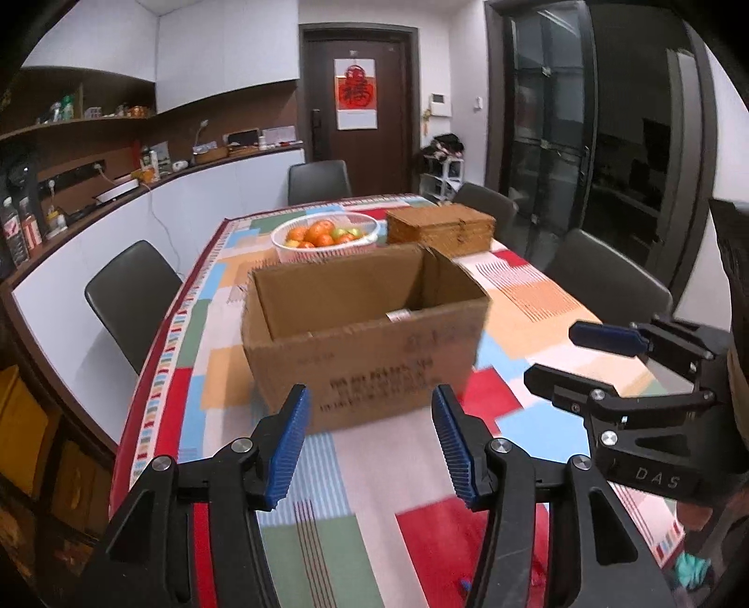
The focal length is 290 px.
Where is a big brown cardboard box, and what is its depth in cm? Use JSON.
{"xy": [308, 345], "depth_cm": 22.6}
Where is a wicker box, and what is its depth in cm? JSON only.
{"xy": [456, 231], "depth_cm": 62.7}
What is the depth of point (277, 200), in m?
1.80
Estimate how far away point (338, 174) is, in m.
1.61
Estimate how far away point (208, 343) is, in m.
0.44
